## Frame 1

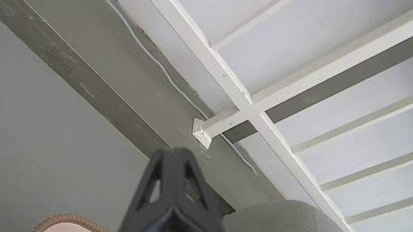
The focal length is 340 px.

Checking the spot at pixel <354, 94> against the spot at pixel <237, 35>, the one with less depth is the spot at pixel <237, 35>.
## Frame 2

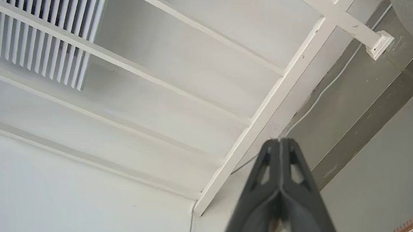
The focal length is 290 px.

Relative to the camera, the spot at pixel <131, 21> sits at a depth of 1.023 m.
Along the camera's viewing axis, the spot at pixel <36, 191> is 1.025 m out.
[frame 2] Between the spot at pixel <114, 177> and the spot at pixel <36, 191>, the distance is 0.225 m.
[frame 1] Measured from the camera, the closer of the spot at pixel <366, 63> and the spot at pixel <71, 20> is the spot at pixel <71, 20>.
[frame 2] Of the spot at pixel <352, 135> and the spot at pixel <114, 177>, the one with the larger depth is the spot at pixel <114, 177>.
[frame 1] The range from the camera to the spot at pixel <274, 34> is 1.067 m.
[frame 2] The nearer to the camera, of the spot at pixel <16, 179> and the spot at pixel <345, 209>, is the spot at pixel <345, 209>.
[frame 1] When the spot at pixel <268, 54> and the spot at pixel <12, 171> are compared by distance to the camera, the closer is the spot at pixel <12, 171>.
